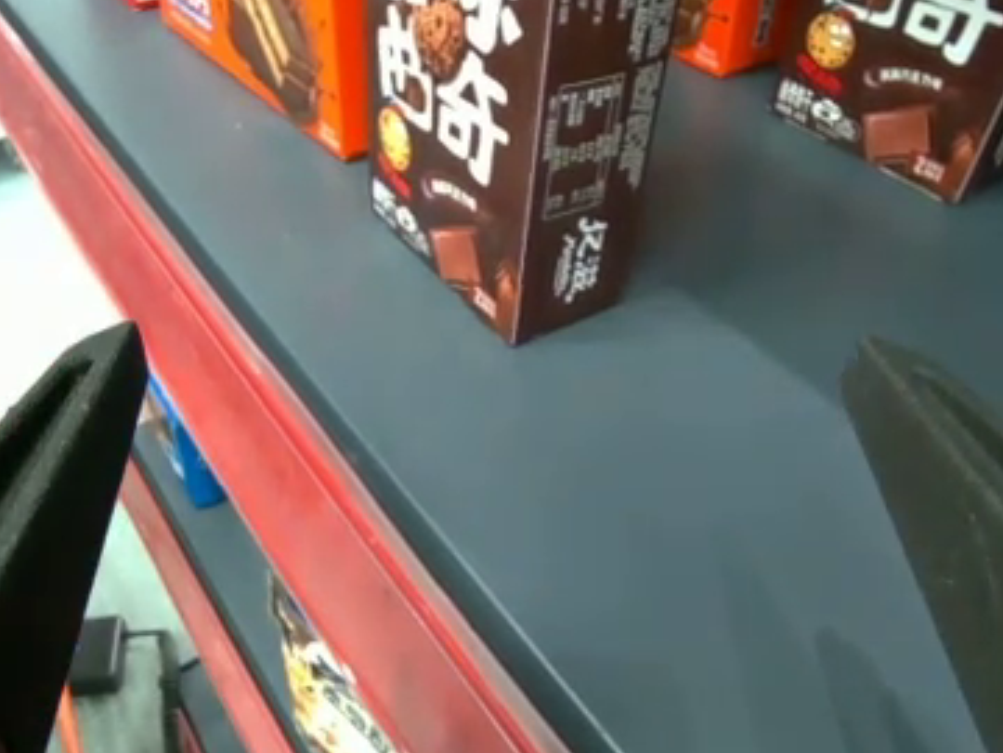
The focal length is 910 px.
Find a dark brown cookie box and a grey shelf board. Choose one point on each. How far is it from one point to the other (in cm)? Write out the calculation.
Dark brown cookie box: at (508, 90), depth ~ 26.5 cm
Grey shelf board: at (667, 525), depth ~ 25.0 cm
Offset across the image ~ 13.2 cm
Depth offset = 26.5 - 25.0 = 1.5 cm
Total distance = sqrt(offset across the image**2 + depth offset**2) = sqrt(13.2**2 + 1.5**2) = 13.3 cm
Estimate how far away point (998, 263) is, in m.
0.337
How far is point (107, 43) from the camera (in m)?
0.459
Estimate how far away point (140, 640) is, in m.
1.107
